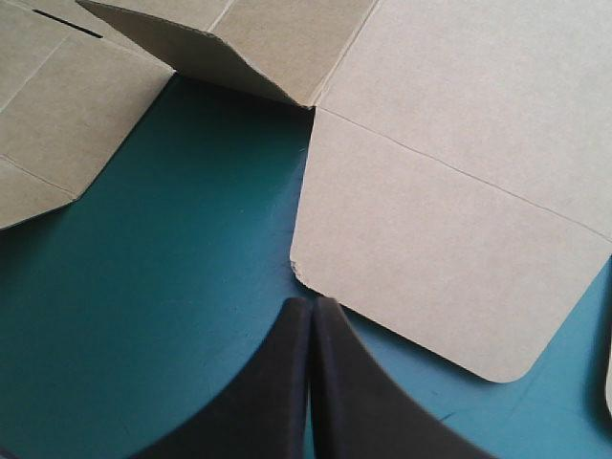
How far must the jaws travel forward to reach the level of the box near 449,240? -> ~0.127 meters
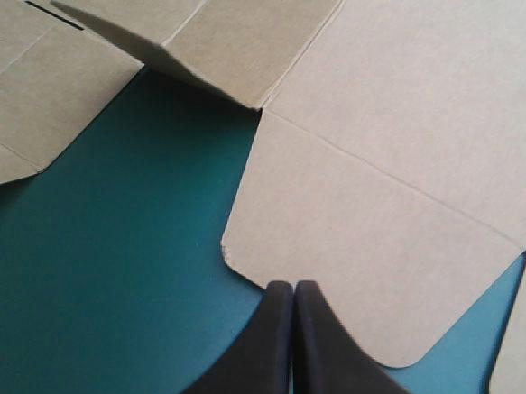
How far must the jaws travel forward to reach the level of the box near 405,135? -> ~0.181 meters
